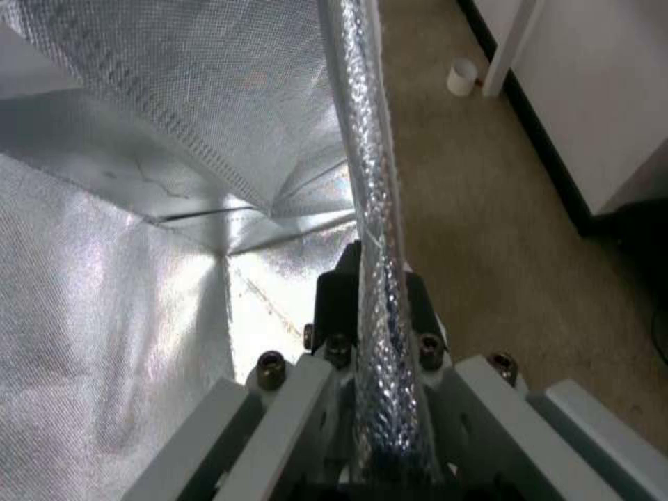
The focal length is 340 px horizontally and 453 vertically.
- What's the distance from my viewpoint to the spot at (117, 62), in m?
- 0.123 m.
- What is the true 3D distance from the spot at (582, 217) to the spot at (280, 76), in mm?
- 1001 mm.
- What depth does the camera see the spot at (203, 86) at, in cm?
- 14.5 cm.
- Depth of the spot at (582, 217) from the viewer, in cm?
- 88.5 cm.
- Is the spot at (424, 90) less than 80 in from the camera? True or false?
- True.
